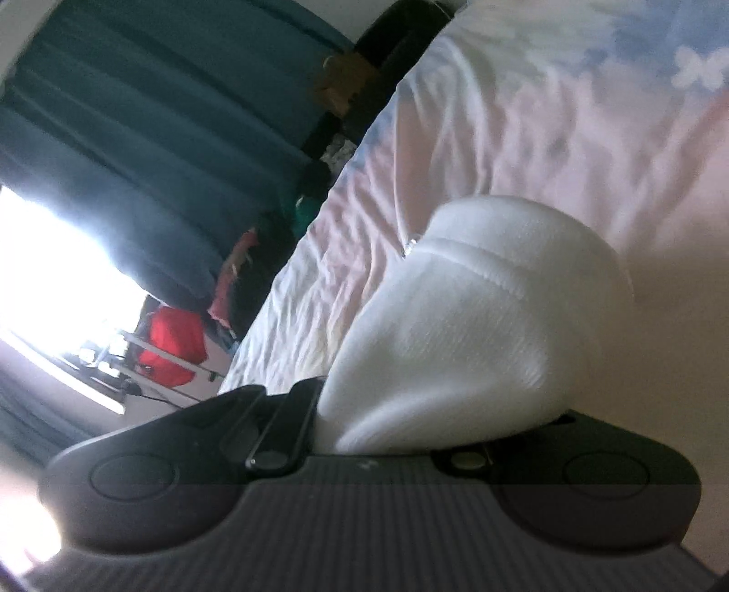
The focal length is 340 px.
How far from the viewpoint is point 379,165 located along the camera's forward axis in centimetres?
48.4

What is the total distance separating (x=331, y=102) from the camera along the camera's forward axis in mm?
1287

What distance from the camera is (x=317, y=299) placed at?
1.503 ft

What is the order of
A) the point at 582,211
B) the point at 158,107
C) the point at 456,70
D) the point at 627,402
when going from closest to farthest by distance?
the point at 627,402 < the point at 582,211 < the point at 456,70 < the point at 158,107

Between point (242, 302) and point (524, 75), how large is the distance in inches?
40.16

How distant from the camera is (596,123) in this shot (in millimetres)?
202

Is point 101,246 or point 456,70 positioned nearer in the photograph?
point 456,70

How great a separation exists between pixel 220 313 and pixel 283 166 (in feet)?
2.319

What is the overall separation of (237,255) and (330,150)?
1.987 ft

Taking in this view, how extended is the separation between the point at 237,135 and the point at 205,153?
0.534ft

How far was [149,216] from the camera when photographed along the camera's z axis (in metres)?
1.265

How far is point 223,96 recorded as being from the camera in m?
1.279

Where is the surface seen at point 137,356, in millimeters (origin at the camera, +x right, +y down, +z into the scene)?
(-912, 267, 1078)

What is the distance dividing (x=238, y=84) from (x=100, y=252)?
1018 mm

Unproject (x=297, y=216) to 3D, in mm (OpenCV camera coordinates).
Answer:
(-248, -240, 1101)

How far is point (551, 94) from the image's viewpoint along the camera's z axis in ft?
0.834

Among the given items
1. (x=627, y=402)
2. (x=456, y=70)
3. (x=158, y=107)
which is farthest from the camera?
(x=158, y=107)

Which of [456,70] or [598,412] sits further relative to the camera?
[456,70]

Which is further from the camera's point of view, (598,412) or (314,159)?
(314,159)

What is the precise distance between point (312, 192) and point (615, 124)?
1026mm

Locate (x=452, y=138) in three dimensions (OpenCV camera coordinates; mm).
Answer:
(93, -173, 360)

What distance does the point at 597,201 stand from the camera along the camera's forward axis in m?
0.186

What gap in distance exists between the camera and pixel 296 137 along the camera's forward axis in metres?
1.437
